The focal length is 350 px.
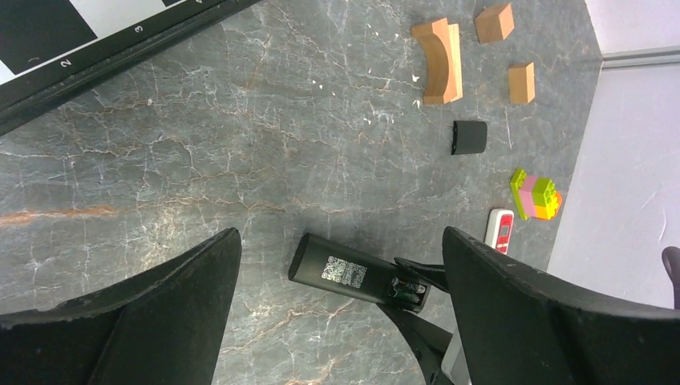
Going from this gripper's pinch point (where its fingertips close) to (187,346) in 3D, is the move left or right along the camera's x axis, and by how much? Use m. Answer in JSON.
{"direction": "left", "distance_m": 0.043}

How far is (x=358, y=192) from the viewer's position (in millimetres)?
312

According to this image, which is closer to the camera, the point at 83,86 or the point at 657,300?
the point at 83,86

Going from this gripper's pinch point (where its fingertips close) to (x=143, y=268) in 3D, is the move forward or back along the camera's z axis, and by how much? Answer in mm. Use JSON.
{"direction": "forward", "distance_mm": 54}

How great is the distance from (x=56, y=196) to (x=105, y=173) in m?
0.023

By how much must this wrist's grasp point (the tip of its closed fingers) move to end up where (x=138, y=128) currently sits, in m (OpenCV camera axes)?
(-0.112, -0.054, 0.041)

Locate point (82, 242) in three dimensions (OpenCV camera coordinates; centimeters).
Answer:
(-13.9, 2.6, 18.1)

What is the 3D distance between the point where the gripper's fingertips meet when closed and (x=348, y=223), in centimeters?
16.3

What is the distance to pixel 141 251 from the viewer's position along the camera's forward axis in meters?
0.201

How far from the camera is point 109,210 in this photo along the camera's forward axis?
18.7 centimetres

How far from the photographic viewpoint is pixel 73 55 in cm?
15.0

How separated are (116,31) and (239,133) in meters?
0.086

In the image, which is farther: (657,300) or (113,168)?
(657,300)

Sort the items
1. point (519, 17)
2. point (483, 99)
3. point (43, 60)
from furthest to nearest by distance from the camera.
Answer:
point (519, 17), point (483, 99), point (43, 60)

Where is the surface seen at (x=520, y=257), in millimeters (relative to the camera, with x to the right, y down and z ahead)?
(314, 114, 620)

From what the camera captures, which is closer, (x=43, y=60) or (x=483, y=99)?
(x=43, y=60)

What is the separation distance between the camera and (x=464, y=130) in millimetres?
406

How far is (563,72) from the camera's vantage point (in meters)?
0.609

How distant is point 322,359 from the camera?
319 millimetres

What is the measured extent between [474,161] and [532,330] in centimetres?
39.4

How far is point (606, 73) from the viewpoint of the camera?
79.1 cm

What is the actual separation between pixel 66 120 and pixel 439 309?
0.425 meters

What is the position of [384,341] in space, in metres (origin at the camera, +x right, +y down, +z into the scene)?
(0.043, 0.162, 0.380)

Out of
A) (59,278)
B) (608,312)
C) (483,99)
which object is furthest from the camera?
(483,99)

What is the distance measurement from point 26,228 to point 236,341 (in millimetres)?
148

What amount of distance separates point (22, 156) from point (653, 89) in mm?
1006

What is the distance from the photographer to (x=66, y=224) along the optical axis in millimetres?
176
